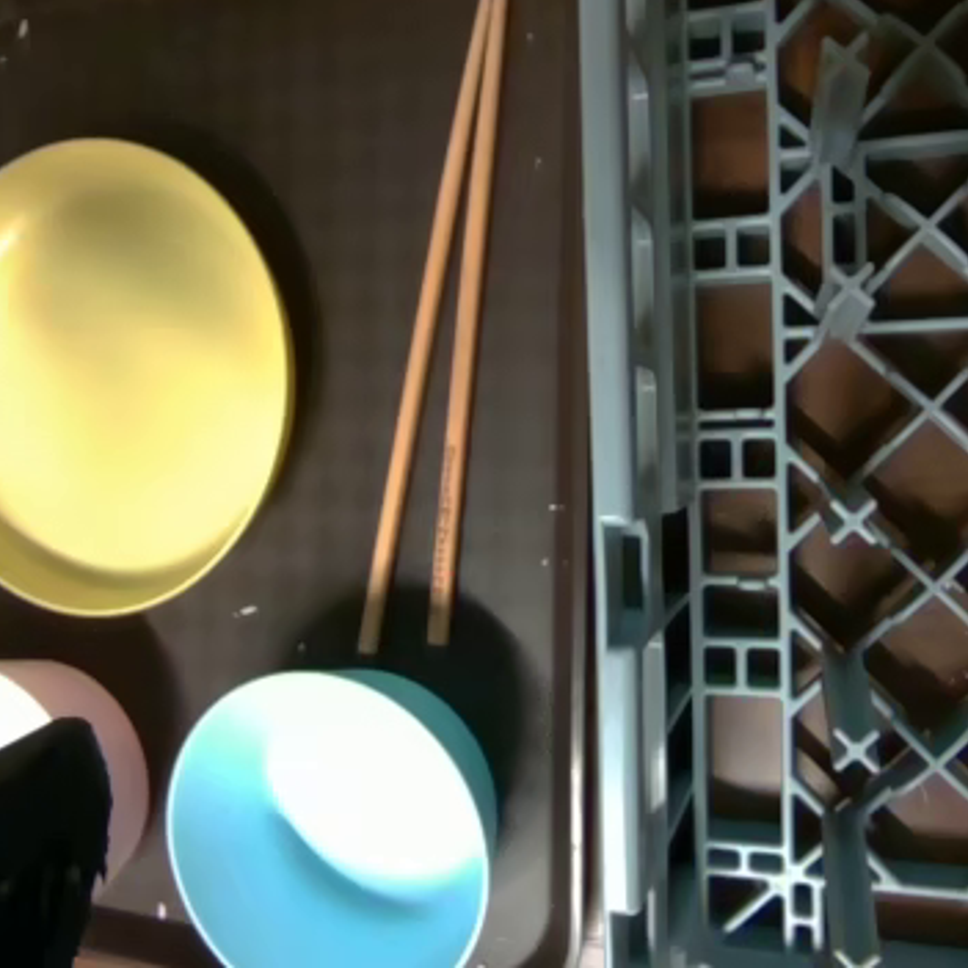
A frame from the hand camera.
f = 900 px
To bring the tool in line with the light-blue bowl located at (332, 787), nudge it left.
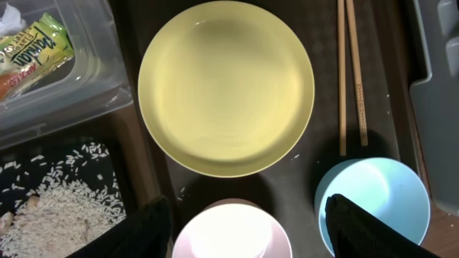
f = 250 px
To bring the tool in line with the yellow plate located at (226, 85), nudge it left.
